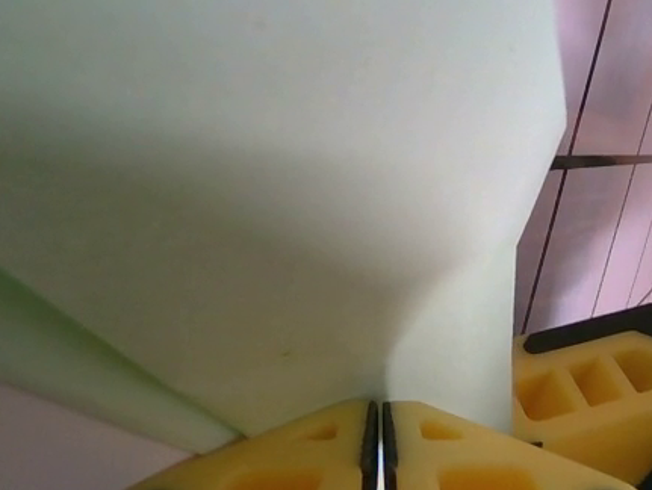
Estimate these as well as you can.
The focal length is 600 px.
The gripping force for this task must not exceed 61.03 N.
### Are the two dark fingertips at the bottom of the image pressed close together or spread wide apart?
Close together

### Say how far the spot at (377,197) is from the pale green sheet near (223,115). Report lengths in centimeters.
About 3.2 cm.

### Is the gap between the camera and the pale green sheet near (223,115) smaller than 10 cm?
Yep.

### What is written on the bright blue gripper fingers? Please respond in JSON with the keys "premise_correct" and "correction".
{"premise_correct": false, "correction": "The gripper fingers are yellow with dark tips, not bright blue, and no writing is visible on them."}

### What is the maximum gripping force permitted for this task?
61.03 N

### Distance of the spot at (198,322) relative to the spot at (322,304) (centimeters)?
About 2.0 cm.

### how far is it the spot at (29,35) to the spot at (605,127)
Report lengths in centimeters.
About 18.2 cm.

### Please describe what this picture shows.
A yellow gripper with dark fingertips is positioned at a pale, greenish-white sheet of material that fills most of the view, with a pinkish surface marked by dark lines visible at the right.

